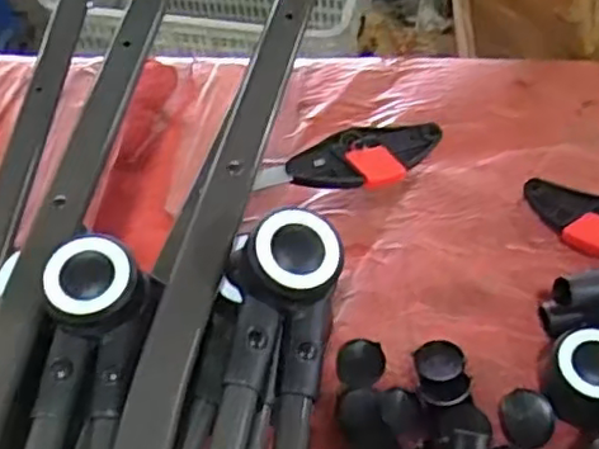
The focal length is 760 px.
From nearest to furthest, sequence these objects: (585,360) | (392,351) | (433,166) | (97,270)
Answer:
(97,270), (585,360), (392,351), (433,166)

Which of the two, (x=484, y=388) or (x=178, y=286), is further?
(x=484, y=388)

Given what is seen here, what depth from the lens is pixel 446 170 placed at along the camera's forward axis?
2.086 ft

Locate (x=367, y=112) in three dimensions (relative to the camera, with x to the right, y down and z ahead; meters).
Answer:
(0.061, -0.102, 0.686)

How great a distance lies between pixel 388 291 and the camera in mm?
575

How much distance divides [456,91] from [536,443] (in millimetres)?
325

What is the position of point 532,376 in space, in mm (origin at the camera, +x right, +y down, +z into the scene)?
(163, 106, 528)

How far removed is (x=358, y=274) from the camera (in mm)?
586

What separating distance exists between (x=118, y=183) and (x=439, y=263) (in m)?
0.28

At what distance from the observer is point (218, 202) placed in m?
0.47

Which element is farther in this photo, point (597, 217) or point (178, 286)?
point (597, 217)

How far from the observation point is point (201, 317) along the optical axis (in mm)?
433

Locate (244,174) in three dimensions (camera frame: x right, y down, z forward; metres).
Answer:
(-0.035, -0.032, 0.484)

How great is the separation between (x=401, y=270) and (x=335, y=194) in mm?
91

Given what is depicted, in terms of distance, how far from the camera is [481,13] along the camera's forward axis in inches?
30.62

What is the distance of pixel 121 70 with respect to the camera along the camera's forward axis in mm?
556

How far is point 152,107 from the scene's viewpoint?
702 mm

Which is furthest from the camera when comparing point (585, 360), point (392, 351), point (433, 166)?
point (433, 166)

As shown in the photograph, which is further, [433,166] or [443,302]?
[433,166]

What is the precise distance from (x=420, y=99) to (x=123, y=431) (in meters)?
0.41

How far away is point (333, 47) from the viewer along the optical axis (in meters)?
1.41

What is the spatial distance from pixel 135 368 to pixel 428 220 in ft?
0.93

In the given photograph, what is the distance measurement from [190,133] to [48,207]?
0.21m
